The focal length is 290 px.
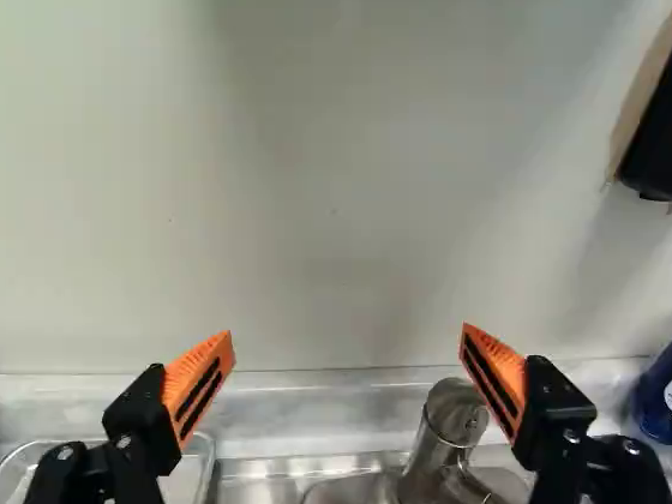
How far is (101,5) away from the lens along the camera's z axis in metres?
0.182

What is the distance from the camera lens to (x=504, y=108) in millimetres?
220

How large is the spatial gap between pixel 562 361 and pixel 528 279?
0.566ft

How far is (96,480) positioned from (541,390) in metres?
0.171

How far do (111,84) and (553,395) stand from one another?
30.3 centimetres

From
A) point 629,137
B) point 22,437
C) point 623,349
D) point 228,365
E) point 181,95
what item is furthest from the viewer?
point 623,349

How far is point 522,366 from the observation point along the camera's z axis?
5.02 inches

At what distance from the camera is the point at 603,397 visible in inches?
14.82

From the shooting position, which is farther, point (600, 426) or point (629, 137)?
point (600, 426)

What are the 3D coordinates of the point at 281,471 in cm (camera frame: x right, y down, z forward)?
(-6.6, 26.4, 33.3)

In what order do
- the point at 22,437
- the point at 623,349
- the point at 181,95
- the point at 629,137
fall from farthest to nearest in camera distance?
1. the point at 623,349
2. the point at 22,437
3. the point at 629,137
4. the point at 181,95

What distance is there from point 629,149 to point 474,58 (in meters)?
0.164

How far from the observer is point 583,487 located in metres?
0.093

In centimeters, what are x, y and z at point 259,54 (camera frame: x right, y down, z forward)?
(-5.0, -12.9, 19.8)

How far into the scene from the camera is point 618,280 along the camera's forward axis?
1.013 feet

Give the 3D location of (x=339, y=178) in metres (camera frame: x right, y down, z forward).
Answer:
(0.003, -0.059, 0.239)

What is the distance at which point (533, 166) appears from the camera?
24.2 centimetres

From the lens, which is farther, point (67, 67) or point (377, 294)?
point (377, 294)

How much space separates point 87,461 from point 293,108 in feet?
0.720

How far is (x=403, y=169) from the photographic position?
238mm

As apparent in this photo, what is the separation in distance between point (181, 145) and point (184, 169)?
18 millimetres

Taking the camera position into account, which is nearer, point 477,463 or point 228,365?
point 228,365

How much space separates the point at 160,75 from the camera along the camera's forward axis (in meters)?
0.201
